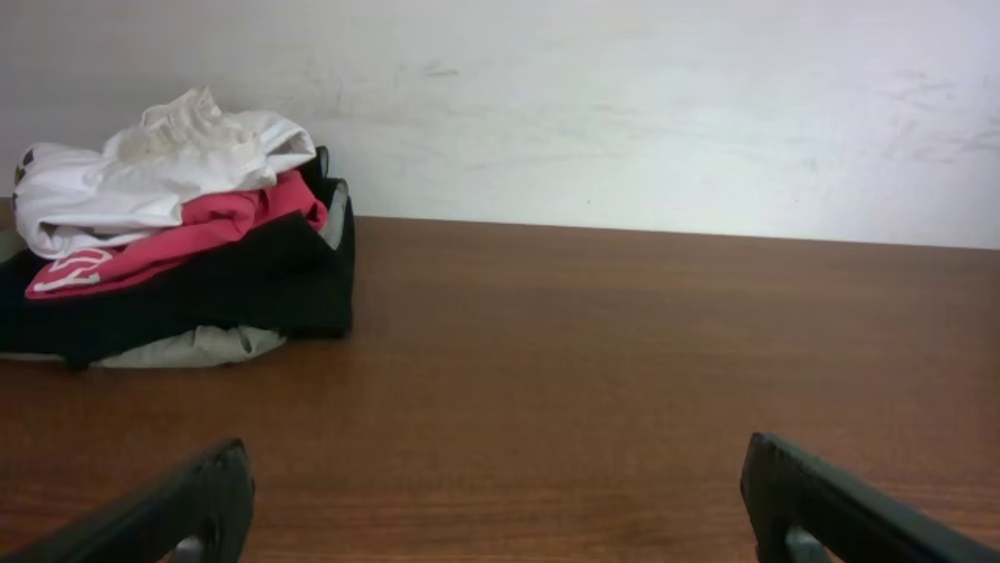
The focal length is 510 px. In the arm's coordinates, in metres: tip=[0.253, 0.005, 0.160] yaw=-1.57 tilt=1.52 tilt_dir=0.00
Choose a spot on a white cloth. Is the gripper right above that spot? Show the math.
White cloth: at (99, 197)
Going straight down, the gripper lands: below the image
Error right in the image: about -0.308 m
Error up in the image: about 0.304 m
Image right, in the arm's axes = (cos(yaw), sin(yaw)) = (cos(-1.57), sin(-1.57)) = (0.001, -1.000)
Image up, in the arm's axes = (-sin(yaw), cos(yaw)) = (1.000, 0.001)
Move = error right * image right + error up * image up = -0.308 * (0.001, -1.000) + 0.304 * (1.000, 0.001) = (0.304, 0.308) m
Target = tip + move = (0.253, 0.005) + (0.304, 0.308) = (0.557, 0.313) m
Distance to move = sqrt(0.304^2 + 0.308^2) = 0.433 m
Lined up (within 0.02 m)? 0.433 >= 0.02, so no
